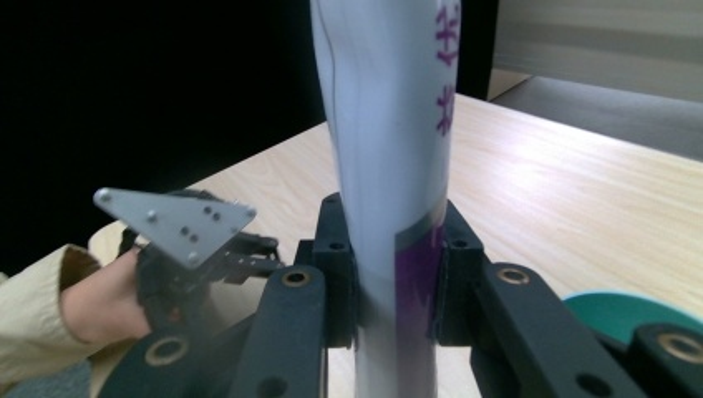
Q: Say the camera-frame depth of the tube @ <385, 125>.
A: 2.4 in.
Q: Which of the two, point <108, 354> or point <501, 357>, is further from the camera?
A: Point <108, 354>.
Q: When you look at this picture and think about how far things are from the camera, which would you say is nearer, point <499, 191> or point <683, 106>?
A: Point <499, 191>.
